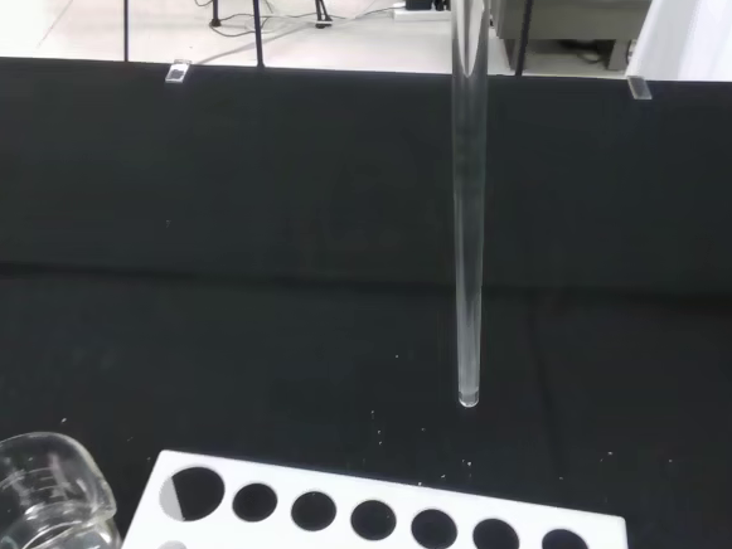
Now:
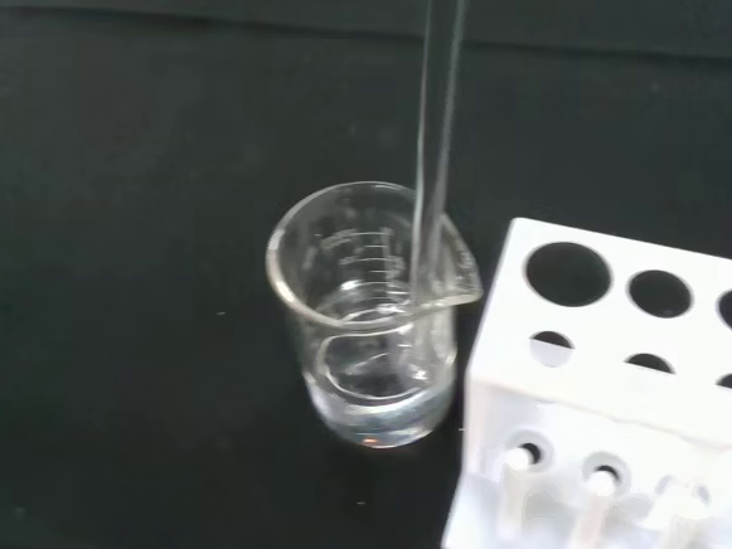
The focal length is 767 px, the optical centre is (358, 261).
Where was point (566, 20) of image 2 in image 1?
[252, 249]
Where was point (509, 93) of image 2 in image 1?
[201, 315]
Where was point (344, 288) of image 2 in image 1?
[27, 514]
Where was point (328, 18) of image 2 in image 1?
[53, 254]
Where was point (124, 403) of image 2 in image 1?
out of view
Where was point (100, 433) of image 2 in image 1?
out of view
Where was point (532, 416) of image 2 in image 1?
out of view
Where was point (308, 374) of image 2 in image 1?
out of view
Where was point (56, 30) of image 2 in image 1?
out of view
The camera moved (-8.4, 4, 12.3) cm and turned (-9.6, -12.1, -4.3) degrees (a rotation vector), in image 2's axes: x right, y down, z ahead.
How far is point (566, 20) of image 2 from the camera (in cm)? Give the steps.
Match in image 1: (252, 249)
Lens distortion: small
Corrected for the turn = (252, 249) rotated by (9.6, 12.1, 4.3) degrees = (421, 117)
Disparity in x = 421 − 566 = -145 px
Pixels from centre = 421 − 358 = 63 px
Depth = (focal length × move right − pixels from centre × move ahead) ÷ disparity = (767 × (-8.4) − 63 × 12.3) ÷ (-145) = (-6442.8 − 774.9) ÷ (-145) = -7217.7 ÷ (-145) = 49.8 cm
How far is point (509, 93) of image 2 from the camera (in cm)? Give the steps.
Match in image 1: (201, 315)
Lens distortion: small
Corrected for the turn = (201, 315) rotated by (9.6, 12.1, 4.3) degrees = (366, 180)
Disparity in x = 366 − 509 = -143 px
Pixels from centre = 366 − 358 = 8 px
Depth = (focal length × move right − pixels from centre × move ahead) ÷ disparity = (767 × (-8.4) − 8 × 12.3) ÷ (-143) = (-6442.8 − 98.4) ÷ (-143) = -6541.2 ÷ (-143) = 45.7 cm
